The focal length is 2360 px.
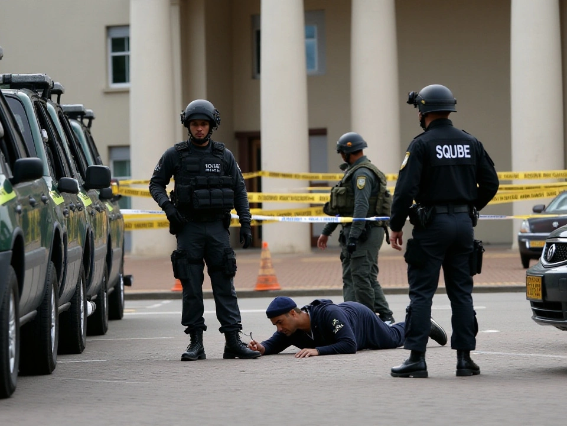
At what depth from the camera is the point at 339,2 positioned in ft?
208

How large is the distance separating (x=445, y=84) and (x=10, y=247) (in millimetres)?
49519

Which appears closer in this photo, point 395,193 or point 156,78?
point 395,193

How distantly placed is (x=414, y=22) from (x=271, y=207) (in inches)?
421

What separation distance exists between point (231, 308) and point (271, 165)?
36.1 m

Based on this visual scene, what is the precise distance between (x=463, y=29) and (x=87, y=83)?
10.2m

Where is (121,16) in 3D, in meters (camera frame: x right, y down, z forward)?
(-4.29, -5.18, 62.52)

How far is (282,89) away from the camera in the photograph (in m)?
54.0

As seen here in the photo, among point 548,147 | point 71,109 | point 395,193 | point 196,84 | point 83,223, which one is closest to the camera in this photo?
point 395,193

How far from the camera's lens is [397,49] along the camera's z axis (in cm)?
6102

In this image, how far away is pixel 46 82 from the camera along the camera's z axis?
20.6 m

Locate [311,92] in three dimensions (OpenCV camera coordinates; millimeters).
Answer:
(760, -3256, 63997)

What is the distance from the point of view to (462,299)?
50.2ft

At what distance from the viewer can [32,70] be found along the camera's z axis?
6422cm

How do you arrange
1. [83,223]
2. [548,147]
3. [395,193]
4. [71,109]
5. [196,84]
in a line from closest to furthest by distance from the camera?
[395,193] → [83,223] → [71,109] → [548,147] → [196,84]

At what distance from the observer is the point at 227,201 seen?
18.2 meters

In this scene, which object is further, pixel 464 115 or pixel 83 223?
pixel 464 115

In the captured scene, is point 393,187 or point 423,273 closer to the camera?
point 423,273

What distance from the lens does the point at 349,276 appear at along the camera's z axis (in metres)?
23.7

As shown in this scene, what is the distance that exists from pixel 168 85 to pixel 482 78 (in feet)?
30.7

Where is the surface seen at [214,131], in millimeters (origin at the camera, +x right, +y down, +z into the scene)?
(-1697, -2002, 58257)

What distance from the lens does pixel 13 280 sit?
42.7 ft

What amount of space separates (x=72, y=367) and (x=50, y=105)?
454 centimetres
